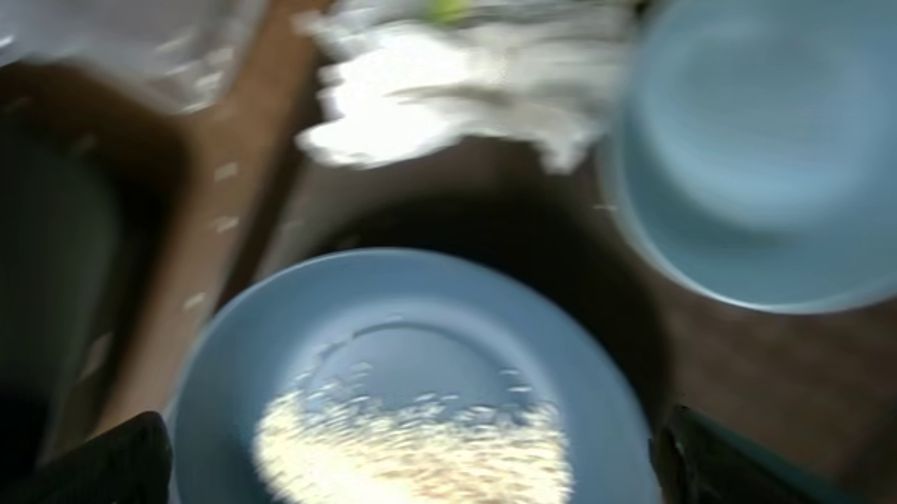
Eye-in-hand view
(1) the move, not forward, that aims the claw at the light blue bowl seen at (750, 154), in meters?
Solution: Right: 0.143 m / up: 0.031 m.
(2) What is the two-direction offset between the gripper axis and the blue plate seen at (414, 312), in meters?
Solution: Right: 0.004 m / down: 0.046 m.
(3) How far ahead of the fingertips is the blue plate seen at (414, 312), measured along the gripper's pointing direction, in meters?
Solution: 0.137 m.
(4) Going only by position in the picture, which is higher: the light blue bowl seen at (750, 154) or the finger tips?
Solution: The light blue bowl seen at (750, 154).
